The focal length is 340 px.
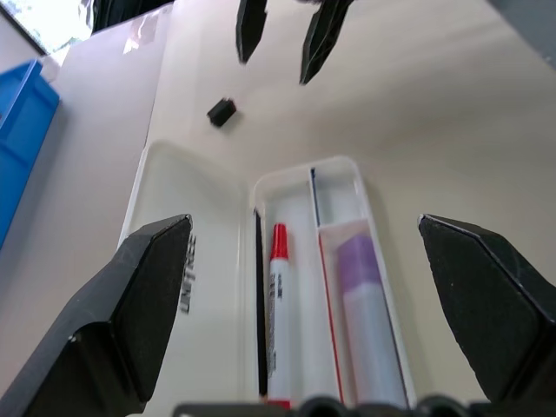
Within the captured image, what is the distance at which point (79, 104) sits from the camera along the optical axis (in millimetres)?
516

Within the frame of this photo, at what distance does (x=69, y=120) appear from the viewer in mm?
497

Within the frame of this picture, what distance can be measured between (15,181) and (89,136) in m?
0.102

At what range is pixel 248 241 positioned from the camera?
0.261 metres

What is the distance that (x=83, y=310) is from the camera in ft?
0.199

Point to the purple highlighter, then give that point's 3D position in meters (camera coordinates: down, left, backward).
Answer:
(361, 313), at (0.063, -0.051, -0.210)

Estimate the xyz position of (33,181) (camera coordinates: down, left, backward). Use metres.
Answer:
(-0.038, 0.314, -0.436)

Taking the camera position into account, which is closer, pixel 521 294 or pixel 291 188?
pixel 521 294

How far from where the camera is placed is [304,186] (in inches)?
11.00

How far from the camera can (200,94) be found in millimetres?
419

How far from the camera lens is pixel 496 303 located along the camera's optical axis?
70 mm

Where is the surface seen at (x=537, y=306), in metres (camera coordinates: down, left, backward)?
(0.017, -0.046, -0.060)

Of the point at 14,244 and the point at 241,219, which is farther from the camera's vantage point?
the point at 14,244

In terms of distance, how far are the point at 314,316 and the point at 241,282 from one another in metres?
0.055

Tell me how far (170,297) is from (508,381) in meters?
0.075

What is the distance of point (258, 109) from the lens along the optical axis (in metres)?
0.363

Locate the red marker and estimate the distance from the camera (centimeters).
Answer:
(279, 323), 22.0 centimeters

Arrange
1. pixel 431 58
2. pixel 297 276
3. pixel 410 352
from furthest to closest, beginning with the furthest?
pixel 431 58, pixel 297 276, pixel 410 352

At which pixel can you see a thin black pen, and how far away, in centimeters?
(259, 294), 23.5 centimeters

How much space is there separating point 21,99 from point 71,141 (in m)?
0.081
